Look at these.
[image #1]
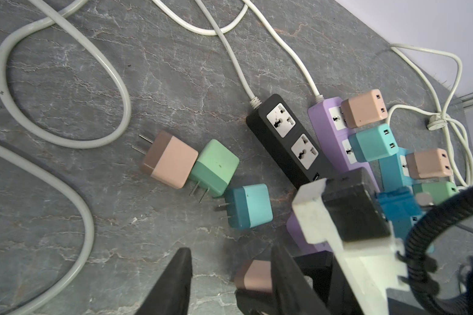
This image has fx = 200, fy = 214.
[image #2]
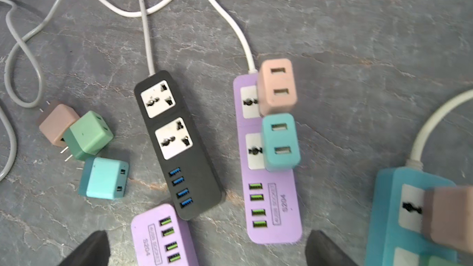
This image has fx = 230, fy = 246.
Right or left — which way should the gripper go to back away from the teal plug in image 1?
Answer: left
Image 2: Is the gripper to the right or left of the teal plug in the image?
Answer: right
